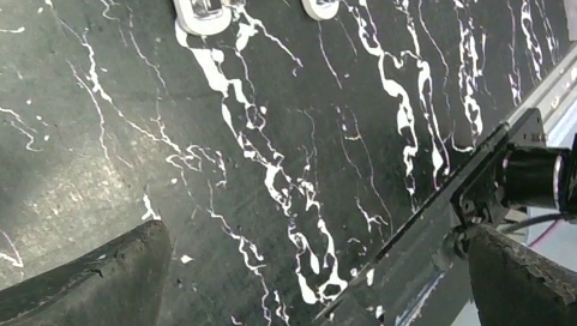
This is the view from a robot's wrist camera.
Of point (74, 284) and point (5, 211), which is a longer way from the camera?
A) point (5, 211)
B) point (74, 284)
A)

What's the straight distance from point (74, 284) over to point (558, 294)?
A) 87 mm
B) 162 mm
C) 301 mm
A)

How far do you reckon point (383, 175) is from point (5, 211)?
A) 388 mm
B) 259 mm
B)

